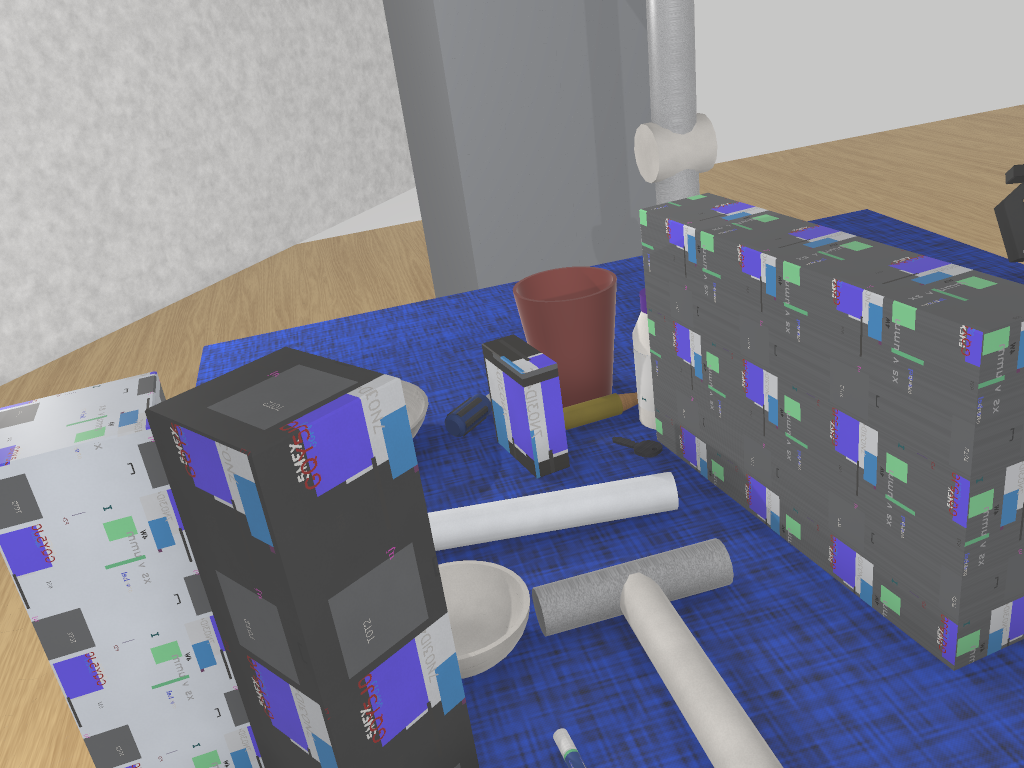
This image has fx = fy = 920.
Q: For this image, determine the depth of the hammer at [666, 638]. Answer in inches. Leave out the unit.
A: 17.9
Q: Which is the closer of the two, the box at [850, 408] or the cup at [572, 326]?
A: box
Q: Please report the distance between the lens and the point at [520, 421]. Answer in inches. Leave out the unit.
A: 25.8
